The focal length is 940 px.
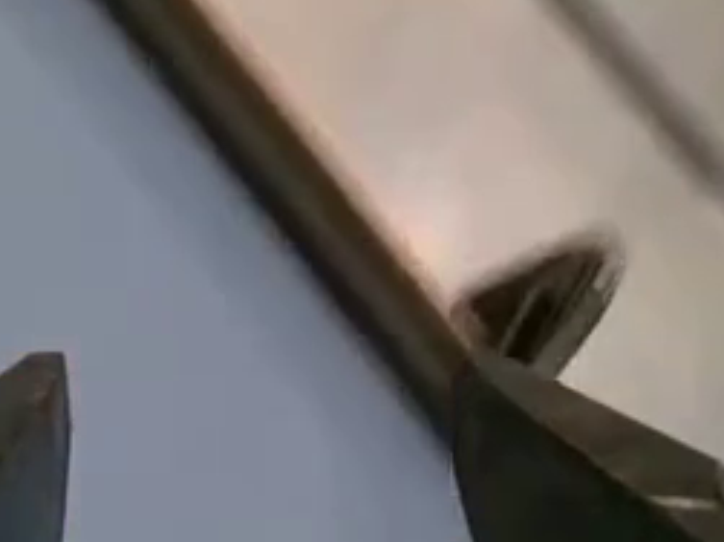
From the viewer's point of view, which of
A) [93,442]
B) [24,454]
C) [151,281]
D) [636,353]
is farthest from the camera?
[636,353]

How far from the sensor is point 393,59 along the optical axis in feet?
4.776

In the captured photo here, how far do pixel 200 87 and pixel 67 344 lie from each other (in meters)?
0.085

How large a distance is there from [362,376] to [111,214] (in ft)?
0.282

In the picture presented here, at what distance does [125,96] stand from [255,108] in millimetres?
38

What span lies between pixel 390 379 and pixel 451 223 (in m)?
1.133

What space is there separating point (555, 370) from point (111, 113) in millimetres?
143

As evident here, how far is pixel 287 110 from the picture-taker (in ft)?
0.906

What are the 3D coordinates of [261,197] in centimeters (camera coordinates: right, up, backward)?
(-3.0, 2.2, -27.7)

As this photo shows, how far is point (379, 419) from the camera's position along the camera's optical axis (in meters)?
0.275

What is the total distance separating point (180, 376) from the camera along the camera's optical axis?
0.818 ft

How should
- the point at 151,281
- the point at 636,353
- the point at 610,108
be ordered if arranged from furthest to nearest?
the point at 610,108
the point at 636,353
the point at 151,281

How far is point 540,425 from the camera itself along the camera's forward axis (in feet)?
0.293

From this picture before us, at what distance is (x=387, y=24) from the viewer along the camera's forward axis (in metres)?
1.472

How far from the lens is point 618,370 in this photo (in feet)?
4.815

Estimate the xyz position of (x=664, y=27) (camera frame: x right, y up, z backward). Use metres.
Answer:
(0.521, 0.432, -1.779)

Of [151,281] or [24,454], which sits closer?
[24,454]

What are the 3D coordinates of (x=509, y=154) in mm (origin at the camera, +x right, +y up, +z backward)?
(216, 180, -1501)

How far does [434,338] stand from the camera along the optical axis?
27.8 cm

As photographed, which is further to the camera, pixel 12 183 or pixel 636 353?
pixel 636 353

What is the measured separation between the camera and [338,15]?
1.432 metres

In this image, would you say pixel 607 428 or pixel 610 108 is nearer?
pixel 607 428
